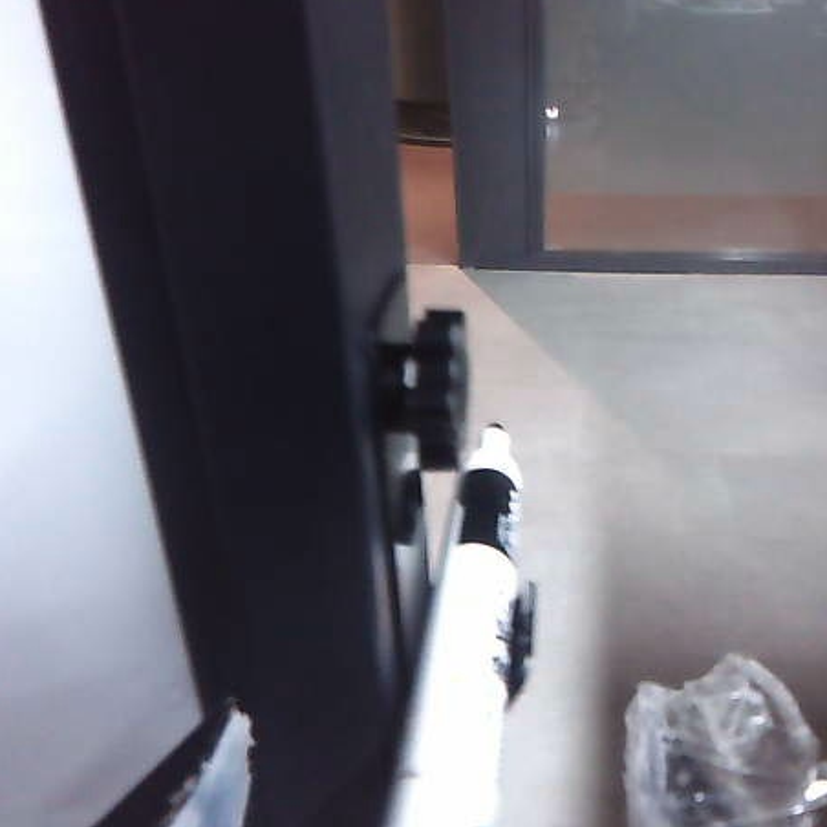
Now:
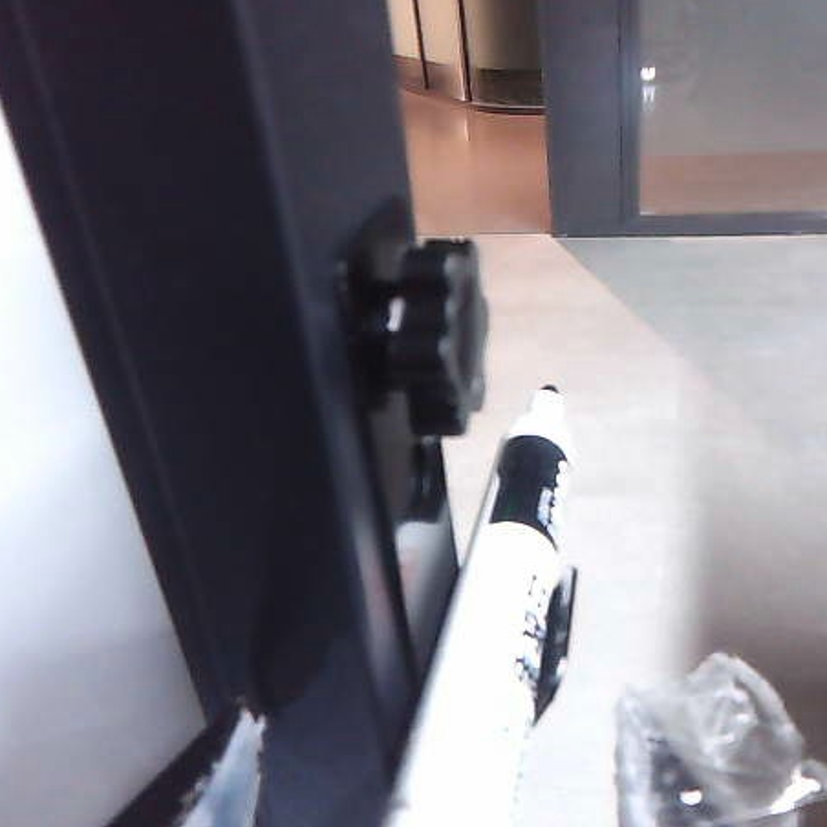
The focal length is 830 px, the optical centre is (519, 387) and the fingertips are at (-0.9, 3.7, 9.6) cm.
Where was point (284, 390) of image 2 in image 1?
[326, 431]
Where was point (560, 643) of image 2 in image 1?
[524, 645]
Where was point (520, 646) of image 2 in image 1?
[495, 647]
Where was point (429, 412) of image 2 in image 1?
[431, 451]
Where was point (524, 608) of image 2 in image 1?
[495, 616]
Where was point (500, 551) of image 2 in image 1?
[469, 568]
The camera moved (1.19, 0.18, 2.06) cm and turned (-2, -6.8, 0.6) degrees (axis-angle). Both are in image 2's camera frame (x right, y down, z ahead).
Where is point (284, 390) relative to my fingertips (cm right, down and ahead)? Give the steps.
In image 1: (326, 431)
Lens distortion: small
Without the rotation = (326, 431) rotated by (2, 6.8, -0.6) degrees = (428, 403)
Shift in x = 428 - 284 = 144 px
Pixels from centre = 428 - 519 = -91 px
Depth = (focal length · move right - pixels from centre · move ahead) / shift = (830 · 1.19 - (-91) · 2.06) / 144 = (987.7 - (-187.46)) / 144 = 1175.16 / 144 = 8.2 cm
Right of the camera = (x - centre x) · depth / focal length = (284 - 519) · 8.2 / 830 = -2.3 cm
Down from the camera = (y - centre y) · depth / focal length = (390 - 387) · 8.2 / 830 = 0.0 cm
Offset = (right, down, depth) - fingertips = (-2.3, 0.0, 8.2) - (-0.9, 3.7, 9.6) = (-1.4, -3.7, -1.4) cm
Between the fingers? no
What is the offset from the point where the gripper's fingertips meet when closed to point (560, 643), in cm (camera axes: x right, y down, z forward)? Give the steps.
In image 1: (524, 645)
Lens distortion: small
Without the rotation = (524, 645) rotated by (2, 6.8, -0.6) degrees = (625, 615)
Shift in x = 625 - 560 = 65 px
Pixels from centre = 625 - 519 = 106 px
Depth = (focal length · move right - pixels from centre · move ahead) / shift = (830 · 1.19 - 106 · 2.06) / 65 = (987.7 - 218.36) / 65 = 769.34 / 65 = 11.8 cm
Right of the camera = (x - centre x) · depth / focal length = (560 - 519) · 11.8 / 830 = 0.6 cm
Down from the camera = (y - centre y) · depth / focal length = (643 - 387) · 11.8 / 830 = 3.6 cm
Offset = (right, down, depth) - fingertips = (0.6, 3.6, 11.8) - (-0.9, 3.7, 9.6) = (1.5, -0.1, 2.2) cm
Between the fingers? no
